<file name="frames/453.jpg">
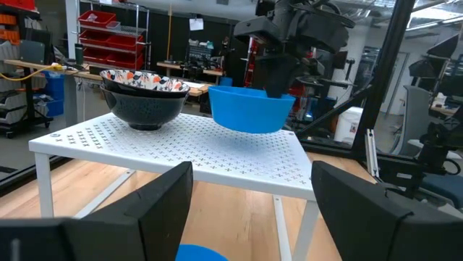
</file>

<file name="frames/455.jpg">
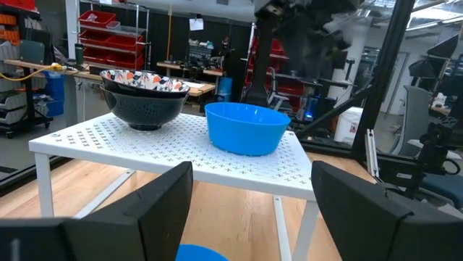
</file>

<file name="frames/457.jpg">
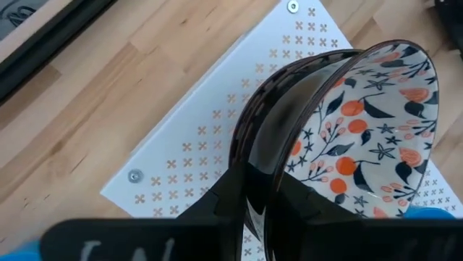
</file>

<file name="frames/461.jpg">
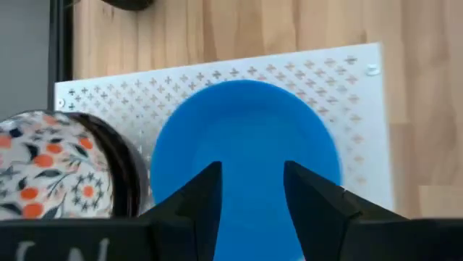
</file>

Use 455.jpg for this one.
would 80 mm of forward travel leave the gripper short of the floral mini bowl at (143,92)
yes
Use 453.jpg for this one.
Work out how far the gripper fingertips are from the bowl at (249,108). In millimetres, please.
~178 mm
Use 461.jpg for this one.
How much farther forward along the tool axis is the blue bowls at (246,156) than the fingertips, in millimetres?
~63 mm
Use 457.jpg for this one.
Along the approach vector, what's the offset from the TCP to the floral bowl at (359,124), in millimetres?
~50 mm
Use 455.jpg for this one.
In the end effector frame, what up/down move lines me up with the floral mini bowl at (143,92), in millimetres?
5 mm up
